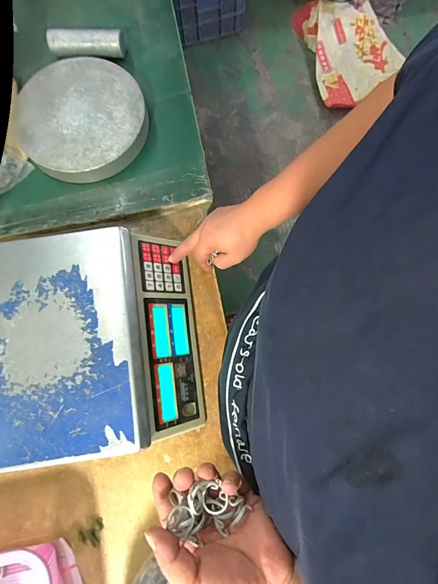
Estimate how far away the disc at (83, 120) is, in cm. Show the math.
Edges: (16, 120), (149, 120)
True size ≈ 22.1 cm
Size in the image = 149 - 16 = 133 px
Focal length ≈ 320 px
Depth = focal length * true size / size in the image = 320 * 22.1 / 133 = 53.2 cm
